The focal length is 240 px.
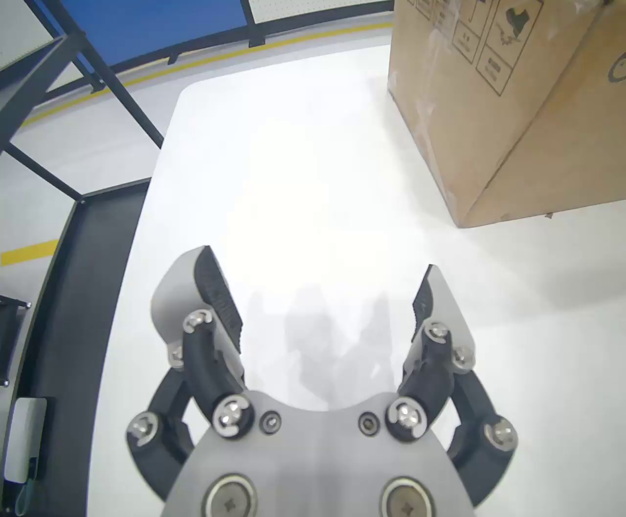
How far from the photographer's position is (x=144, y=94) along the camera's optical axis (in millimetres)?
1747

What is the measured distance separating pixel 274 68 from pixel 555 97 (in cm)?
40.4

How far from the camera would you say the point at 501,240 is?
20.3 cm

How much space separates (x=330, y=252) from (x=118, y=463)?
24.1 centimetres

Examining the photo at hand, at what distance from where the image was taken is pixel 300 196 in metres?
0.253

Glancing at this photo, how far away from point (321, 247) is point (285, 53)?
7.135 feet

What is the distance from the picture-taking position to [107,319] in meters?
0.477

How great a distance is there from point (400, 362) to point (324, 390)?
61 millimetres

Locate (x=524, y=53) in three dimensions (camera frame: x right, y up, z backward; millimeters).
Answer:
(104, 104, -104)

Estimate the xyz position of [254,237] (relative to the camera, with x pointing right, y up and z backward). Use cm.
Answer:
(-6.6, 2.2, -23.7)

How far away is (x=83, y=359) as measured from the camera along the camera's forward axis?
448mm

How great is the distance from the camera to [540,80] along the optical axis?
101 mm

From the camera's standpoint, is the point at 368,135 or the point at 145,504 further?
the point at 368,135

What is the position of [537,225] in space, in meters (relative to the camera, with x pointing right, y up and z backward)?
(0.200, 0.030, -0.204)

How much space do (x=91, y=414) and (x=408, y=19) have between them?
0.765 m

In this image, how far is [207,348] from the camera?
7.5 centimetres

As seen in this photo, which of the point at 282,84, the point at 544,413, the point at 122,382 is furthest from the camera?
the point at 282,84

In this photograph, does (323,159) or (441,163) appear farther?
(323,159)

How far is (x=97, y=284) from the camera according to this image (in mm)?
515

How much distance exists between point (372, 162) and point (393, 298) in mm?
153

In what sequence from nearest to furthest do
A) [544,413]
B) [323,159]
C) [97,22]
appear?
[544,413] → [323,159] → [97,22]

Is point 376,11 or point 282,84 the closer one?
point 282,84

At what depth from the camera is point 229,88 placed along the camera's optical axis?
14.26 inches
